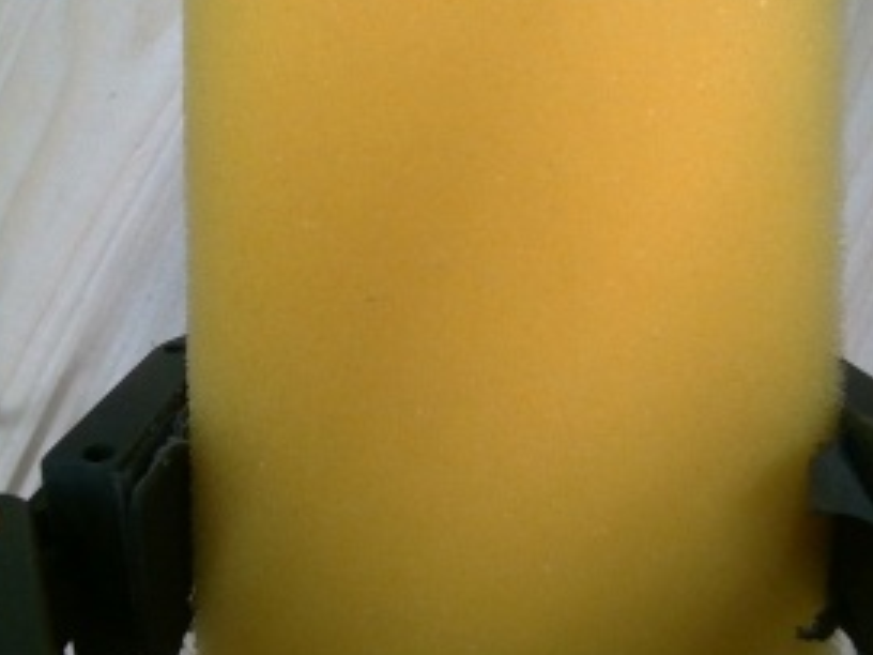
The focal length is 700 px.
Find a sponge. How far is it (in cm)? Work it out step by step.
Pixel: (515, 136)
Edge pixels: (190, 332), (836, 332)
Size in the image = 836 - 190 = 646 px
Physical size ≈ 7.0 cm
Distance from the camera = focal length × physical size / size in the image = 700 × 7.0 / 646 = 7.6 cm
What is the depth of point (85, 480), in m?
0.065
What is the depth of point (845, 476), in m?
0.074
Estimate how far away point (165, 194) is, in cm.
17.9
